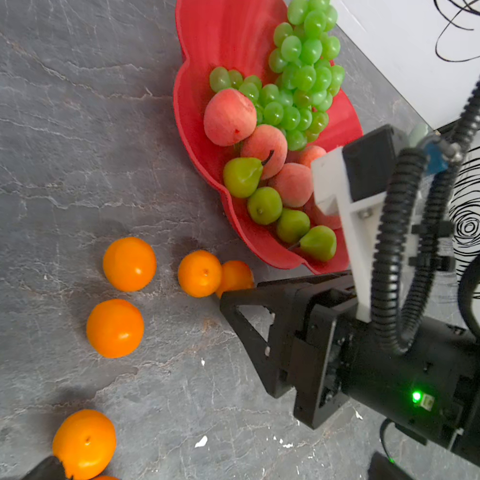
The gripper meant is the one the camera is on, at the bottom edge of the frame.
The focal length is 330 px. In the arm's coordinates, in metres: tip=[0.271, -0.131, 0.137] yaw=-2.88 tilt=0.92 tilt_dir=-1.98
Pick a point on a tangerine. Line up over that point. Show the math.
Tangerine: pixel (84, 445)
Where the gripper would land: (93, 416)
Offset right in the picture ~ -0.005 m
Offset up in the picture ~ -0.012 m
Picture right, in the arm's axes = (cos(yaw), sin(yaw)) = (cos(-2.88), sin(-2.88)) = (-0.966, -0.259)
Picture up, in the arm's axes = (-sin(yaw), cos(yaw)) = (0.259, -0.966)
Move = offset right * picture right + offset up * picture up = -0.005 * (-0.966, -0.259) + (-0.012) * (0.259, -0.966) = (0.002, 0.013) m
New position = tip + move = (0.271, -0.131) + (0.002, 0.013) = (0.273, -0.118) m
Distance to move = sqrt(0.002**2 + 0.013**2) = 0.013 m
Lined up before the move (within 0.02 m)? 0.013 < 0.02, so yes
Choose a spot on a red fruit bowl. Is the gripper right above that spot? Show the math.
Red fruit bowl: pixel (209, 30)
Where the gripper would land: (93, 416)
Offset right in the picture ~ 0.076 m
Offset up in the picture ~ 0.284 m
Picture right, in the arm's axes = (cos(yaw), sin(yaw)) = (cos(-2.88), sin(-2.88)) = (-0.966, -0.259)
Picture up, in the arm's axes = (-sin(yaw), cos(yaw)) = (0.259, -0.966)
Move = offset right * picture right + offset up * picture up = 0.076 * (-0.966, -0.259) + 0.284 * (0.259, -0.966) = (0.000, -0.294) m
New position = tip + move = (0.271, -0.131) + (0.000, -0.294) = (0.271, -0.425) m
Distance to move = sqrt(0.000**2 + (-0.294)**2) = 0.294 m
Lined up (within 0.02 m)? 0.294 >= 0.02, so no
